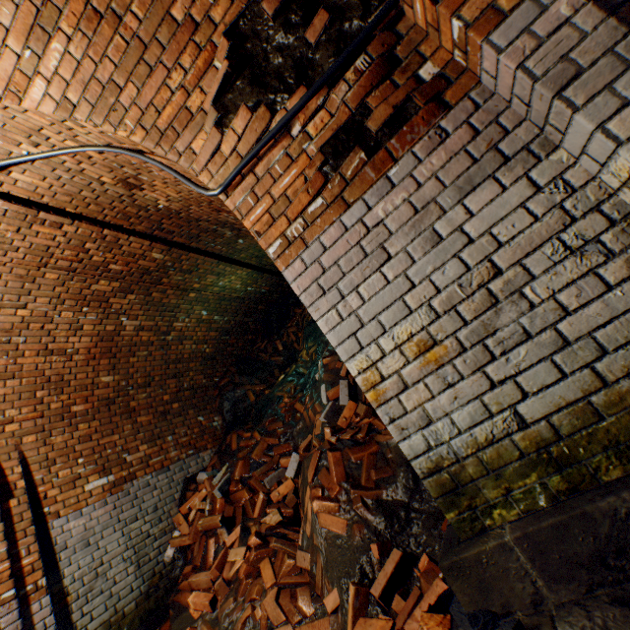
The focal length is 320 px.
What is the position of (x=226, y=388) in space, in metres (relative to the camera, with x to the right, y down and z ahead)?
(-1.93, 1.61, 6.90)

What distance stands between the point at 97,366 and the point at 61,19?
4390 mm

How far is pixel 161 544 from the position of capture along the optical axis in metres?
4.57

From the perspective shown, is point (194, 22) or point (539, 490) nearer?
point (539, 490)

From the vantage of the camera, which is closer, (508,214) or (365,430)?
(508,214)

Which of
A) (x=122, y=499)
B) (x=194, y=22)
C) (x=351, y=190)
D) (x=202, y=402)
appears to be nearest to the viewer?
(x=351, y=190)

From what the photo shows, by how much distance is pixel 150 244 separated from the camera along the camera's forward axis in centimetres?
436

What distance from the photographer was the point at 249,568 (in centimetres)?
309

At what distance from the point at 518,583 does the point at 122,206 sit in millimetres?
4548

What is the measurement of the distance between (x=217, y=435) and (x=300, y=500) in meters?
3.53

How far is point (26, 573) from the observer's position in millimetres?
3346

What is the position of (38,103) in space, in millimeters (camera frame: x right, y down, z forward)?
(-1880, -1438, 2145)

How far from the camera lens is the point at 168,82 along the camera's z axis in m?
2.02

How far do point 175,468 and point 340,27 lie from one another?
20.1ft

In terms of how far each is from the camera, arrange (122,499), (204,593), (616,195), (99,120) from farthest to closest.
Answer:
1. (122,499)
2. (204,593)
3. (99,120)
4. (616,195)

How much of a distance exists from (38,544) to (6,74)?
4.55 metres

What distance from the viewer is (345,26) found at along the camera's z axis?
1.67 meters

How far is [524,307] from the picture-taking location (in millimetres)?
1305

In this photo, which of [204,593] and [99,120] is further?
[204,593]

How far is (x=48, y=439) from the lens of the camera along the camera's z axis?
425 centimetres

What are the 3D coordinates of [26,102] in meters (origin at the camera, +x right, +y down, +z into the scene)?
(-1.97, -1.44, 2.14)

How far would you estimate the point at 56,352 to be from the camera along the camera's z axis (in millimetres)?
4434

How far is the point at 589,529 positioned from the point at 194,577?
3.90m
